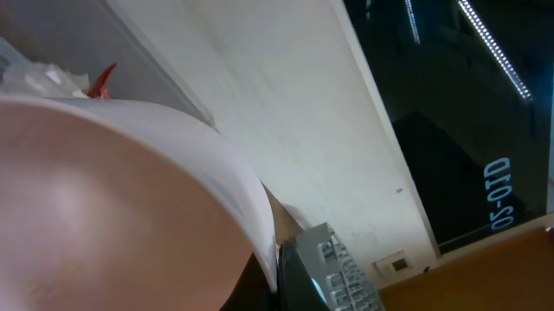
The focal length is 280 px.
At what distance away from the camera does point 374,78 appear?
25.13 inches

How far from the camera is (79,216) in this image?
0.123m

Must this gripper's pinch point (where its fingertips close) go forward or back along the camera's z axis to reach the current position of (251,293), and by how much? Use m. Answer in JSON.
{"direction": "back", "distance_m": 0.034}

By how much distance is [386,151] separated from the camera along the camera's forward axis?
781 millimetres

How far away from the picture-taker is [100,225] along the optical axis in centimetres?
12.6

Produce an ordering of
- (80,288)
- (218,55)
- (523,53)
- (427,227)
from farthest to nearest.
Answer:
(427,227) → (523,53) → (218,55) → (80,288)

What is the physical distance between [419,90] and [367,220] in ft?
1.596

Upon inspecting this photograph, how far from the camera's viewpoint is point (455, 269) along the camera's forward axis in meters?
1.140

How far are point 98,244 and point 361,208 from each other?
0.886 meters

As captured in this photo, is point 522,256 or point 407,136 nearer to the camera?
point 407,136

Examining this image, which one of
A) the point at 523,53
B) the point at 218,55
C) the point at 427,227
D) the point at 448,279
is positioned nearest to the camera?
the point at 218,55

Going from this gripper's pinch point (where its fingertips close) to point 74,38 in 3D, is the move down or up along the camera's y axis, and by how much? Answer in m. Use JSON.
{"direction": "up", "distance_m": 0.186}

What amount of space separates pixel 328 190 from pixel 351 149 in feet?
0.531

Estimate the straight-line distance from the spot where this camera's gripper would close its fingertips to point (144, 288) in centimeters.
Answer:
7.6

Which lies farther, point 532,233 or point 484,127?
point 532,233

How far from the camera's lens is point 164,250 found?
0.131 m

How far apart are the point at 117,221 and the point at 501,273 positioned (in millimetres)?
1366

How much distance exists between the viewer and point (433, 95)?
686 mm

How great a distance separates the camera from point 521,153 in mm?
853

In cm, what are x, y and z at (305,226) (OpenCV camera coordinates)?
(9.5, 23.9, 95.0)

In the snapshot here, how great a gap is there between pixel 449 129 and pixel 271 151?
19.22 inches

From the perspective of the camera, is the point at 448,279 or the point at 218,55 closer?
the point at 218,55

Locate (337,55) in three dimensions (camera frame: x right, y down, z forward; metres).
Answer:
(0.126, -0.214, 0.597)

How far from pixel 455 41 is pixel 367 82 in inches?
7.97

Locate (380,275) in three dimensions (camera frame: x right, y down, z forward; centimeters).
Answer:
(43.6, 50.6, 118.6)

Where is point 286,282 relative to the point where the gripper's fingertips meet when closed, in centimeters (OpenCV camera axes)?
(0.3, -0.4, -3.0)

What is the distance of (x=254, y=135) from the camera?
69.7 cm
